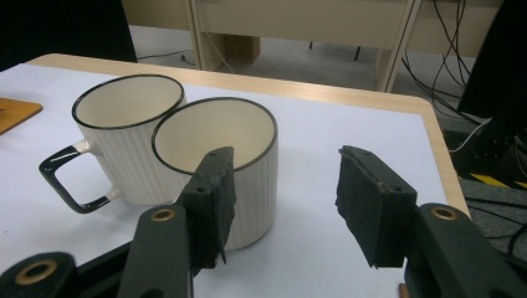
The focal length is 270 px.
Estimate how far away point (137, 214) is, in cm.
25.0
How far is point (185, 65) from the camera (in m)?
2.110
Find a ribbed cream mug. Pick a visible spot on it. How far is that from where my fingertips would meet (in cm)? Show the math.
Where the fingertips would meet: pixel (284, 165), depth ≈ 11.2 cm
Ribbed cream mug: pixel (119, 109), depth ≈ 25.4 cm
Forward = object depth − fingertip depth = 25.4 − 11.2 = 14.2 cm
Right of the fingertips ≈ -14.4 cm
Down from the fingertips ≈ -4.4 cm
Straight-line distance = √(forward² + right² + down²) = √(14.2² + (-14.4)² + (-4.4)²) = 20.7 cm
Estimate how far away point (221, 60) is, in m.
2.061
